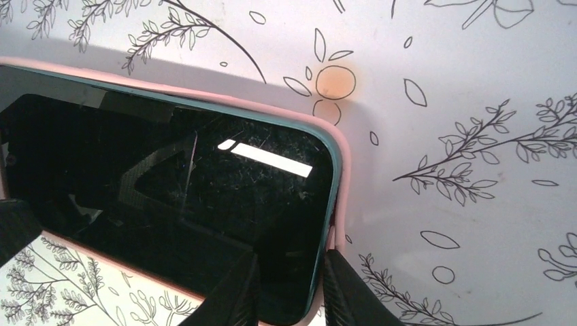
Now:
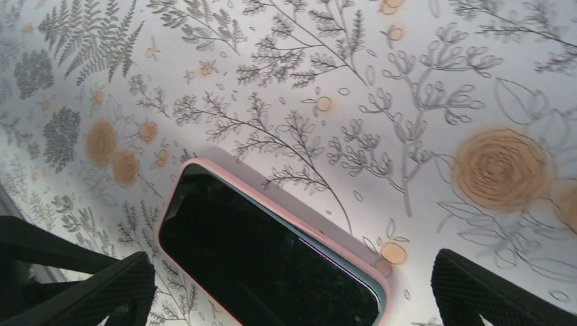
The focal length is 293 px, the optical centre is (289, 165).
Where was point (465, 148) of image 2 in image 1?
out of view
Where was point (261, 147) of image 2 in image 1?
[103, 11]
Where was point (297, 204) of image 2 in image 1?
[177, 73]
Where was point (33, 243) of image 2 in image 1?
out of view
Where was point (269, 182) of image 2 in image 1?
[131, 59]
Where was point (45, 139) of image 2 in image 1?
out of view
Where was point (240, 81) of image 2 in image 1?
out of view
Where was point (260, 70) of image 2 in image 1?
out of view
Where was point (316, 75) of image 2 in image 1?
out of view
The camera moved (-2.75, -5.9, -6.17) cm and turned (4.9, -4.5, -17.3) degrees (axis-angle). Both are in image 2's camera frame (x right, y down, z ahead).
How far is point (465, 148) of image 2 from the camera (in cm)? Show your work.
In image 1: out of view, so can't triangulate
Depth by eye ≈ 14.5 cm
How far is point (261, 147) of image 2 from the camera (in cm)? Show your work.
In image 1: (103, 11)
Lens distortion: small
Corrected for the turn = (103, 11) rotated by (-4.9, 4.5, 17.3) degrees = (186, 6)
Parallax in y = 6 - 147 = -141 px
Pixels from centre = 6 - 165 = -159 px
Depth = (focal length * move down - pixels from centre * move ahead) / parallax = (293 * (-5.9) - (-159) * (-6.17)) / (-141) = (-1728.7 - 981.03) / (-141) = -2709.73 / (-141) = 19.2 cm
